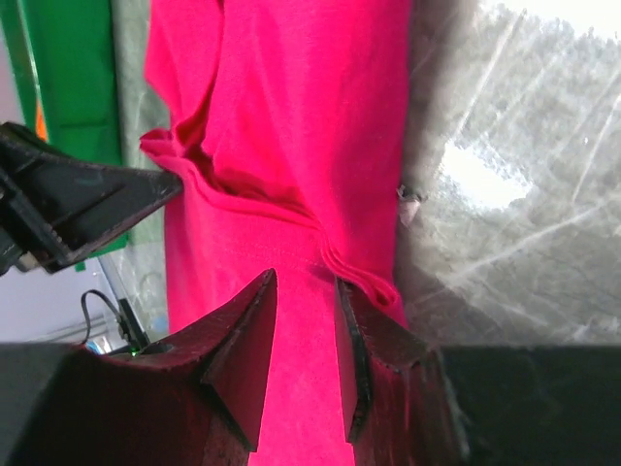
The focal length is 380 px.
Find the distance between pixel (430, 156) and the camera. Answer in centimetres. 11.4cm.
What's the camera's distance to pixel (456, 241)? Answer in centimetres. 11.4cm.
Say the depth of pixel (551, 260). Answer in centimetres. 9.4cm.
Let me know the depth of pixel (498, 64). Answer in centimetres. 9.3cm.
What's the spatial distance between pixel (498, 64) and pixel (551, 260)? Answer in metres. 0.050m.
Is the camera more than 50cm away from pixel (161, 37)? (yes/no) No.
